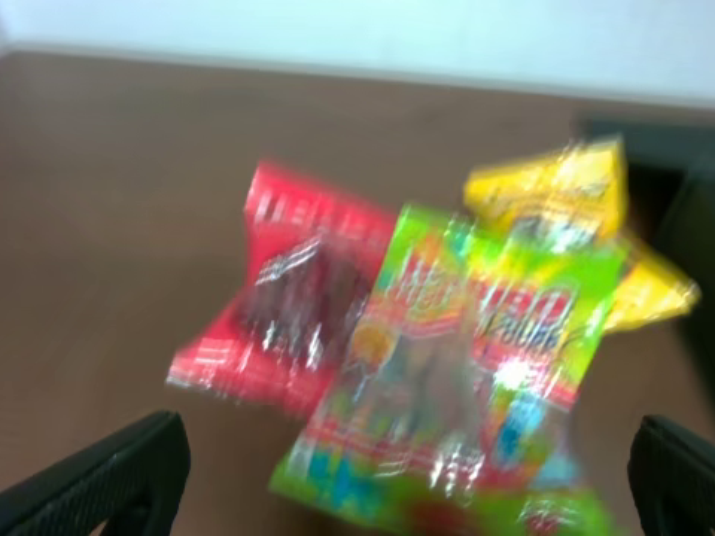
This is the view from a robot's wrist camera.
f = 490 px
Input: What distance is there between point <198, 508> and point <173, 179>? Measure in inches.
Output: Approx. 11.1 in
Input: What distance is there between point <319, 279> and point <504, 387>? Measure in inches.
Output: Approx. 4.6 in
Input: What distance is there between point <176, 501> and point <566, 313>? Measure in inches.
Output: Approx. 8.3 in
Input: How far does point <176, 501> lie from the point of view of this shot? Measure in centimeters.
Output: Approx. 9.7 cm
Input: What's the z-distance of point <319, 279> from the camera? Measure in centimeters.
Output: Approx. 28.0 cm
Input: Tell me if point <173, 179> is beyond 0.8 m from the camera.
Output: No
